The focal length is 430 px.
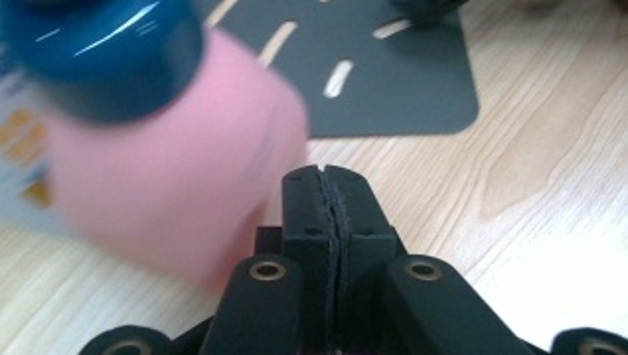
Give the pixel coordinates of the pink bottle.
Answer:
[178,190]

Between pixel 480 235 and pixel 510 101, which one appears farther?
pixel 510 101

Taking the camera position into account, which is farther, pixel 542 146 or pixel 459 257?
pixel 542 146

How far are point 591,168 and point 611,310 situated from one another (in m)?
0.063

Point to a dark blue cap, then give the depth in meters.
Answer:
(103, 36), 0.093 meters

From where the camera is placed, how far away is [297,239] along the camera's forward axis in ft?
0.260

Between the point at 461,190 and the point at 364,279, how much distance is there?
5.13 inches

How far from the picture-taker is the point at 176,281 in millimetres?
180

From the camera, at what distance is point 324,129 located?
0.210 m

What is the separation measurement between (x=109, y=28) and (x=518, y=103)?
19.1cm

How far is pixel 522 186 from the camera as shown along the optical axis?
19.9 cm

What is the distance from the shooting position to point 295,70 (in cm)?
22.5

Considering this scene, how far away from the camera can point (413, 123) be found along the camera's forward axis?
0.211 m

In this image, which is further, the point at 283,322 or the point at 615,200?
the point at 615,200

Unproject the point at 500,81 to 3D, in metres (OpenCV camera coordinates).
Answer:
(0.093, -0.048, 0.223)

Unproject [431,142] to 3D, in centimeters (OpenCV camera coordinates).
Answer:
(5.5, -1.6, 20.8)

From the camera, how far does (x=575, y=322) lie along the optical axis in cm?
17.4

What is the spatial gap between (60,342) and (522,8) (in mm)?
281

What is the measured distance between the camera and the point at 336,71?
0.737 ft
